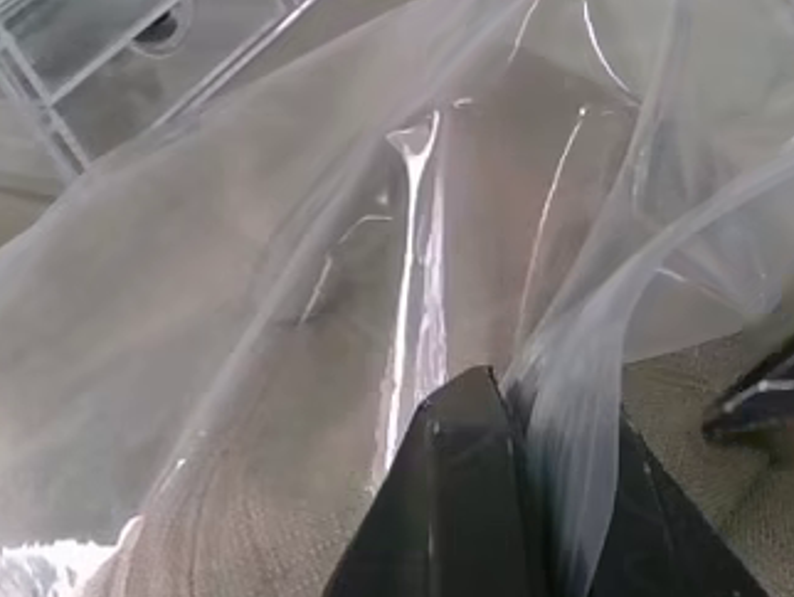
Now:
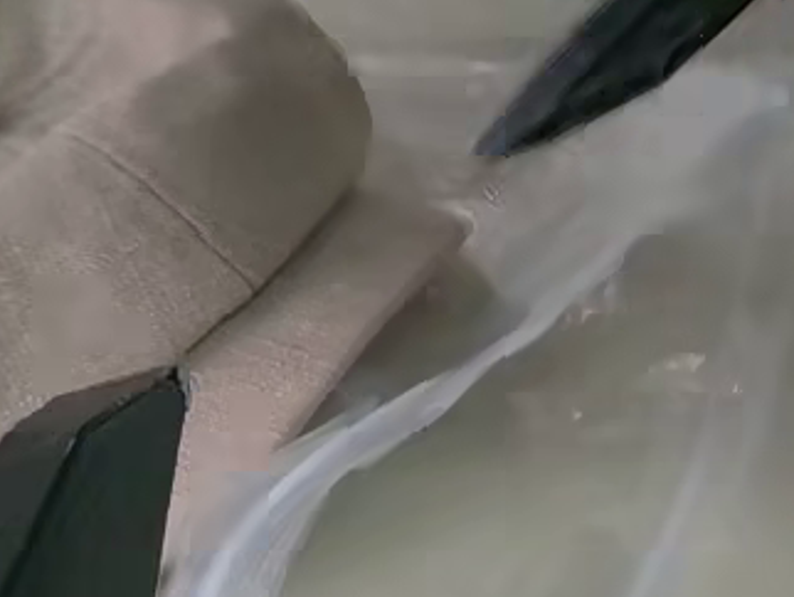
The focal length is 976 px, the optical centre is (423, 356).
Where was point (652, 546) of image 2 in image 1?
out of view
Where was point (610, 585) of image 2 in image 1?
out of view
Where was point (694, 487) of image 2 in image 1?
out of view
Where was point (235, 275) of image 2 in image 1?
moved
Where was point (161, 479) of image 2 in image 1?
on the gripper
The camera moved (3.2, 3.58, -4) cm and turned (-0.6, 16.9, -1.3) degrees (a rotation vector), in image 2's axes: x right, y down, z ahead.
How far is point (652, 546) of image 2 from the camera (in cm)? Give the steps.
Same point in image 1: out of view, so can't triangulate
Depth by eye ~ 19.8 cm
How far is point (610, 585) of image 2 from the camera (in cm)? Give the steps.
Same point in image 1: out of view, so can't triangulate
Depth by eye ~ 19.3 cm
